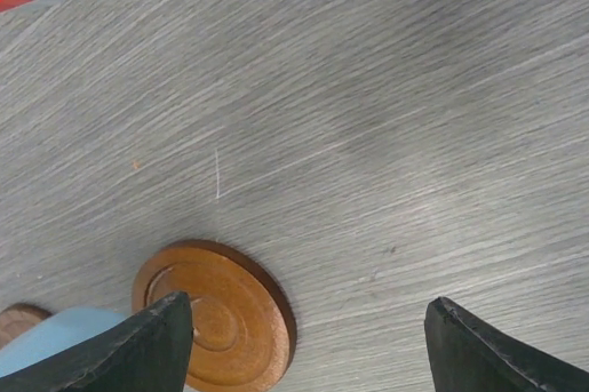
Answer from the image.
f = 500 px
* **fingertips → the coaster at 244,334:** 16.1 centimetres
